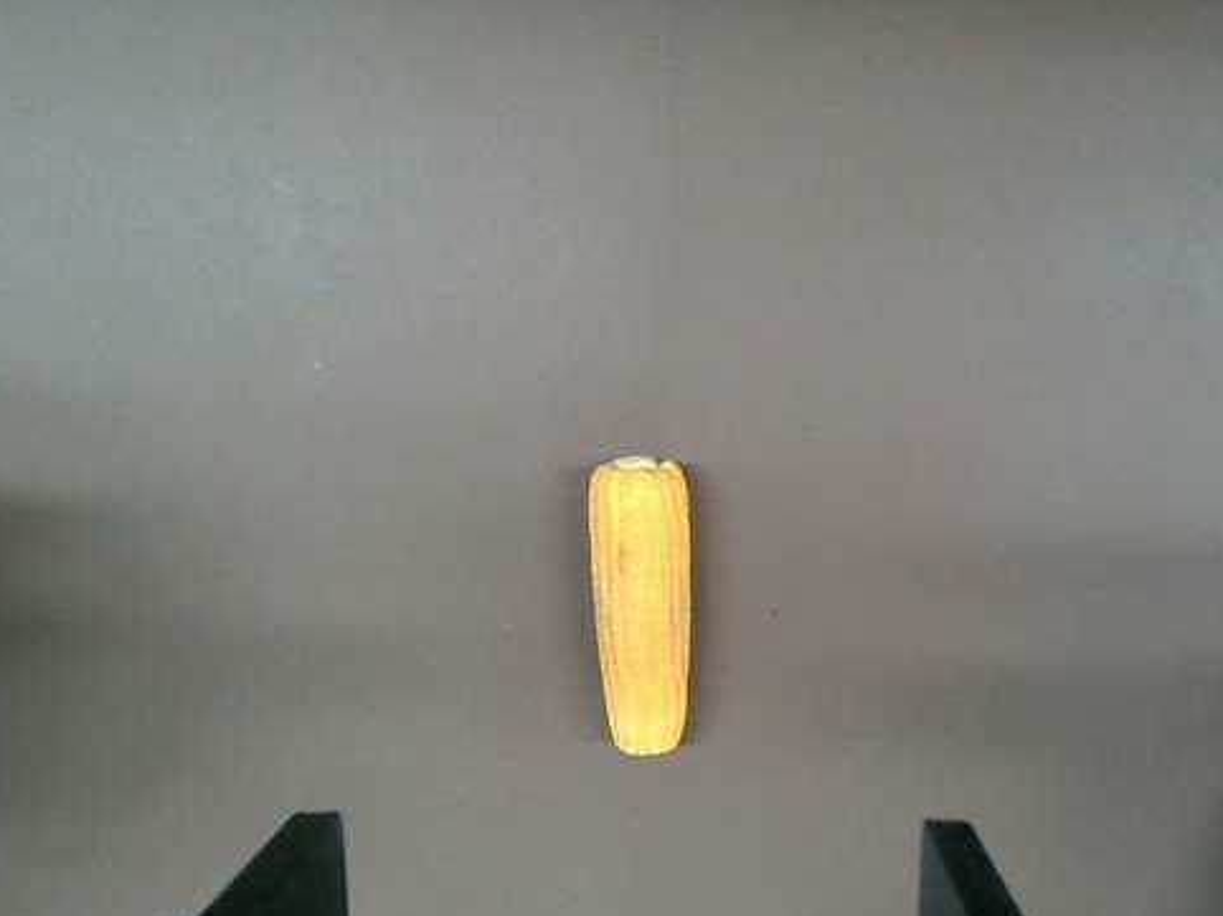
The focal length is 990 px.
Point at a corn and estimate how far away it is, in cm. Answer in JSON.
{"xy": [635, 493], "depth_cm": 48.5}
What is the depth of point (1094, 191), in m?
0.498
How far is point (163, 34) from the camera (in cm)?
50.5
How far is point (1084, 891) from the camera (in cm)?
55.2
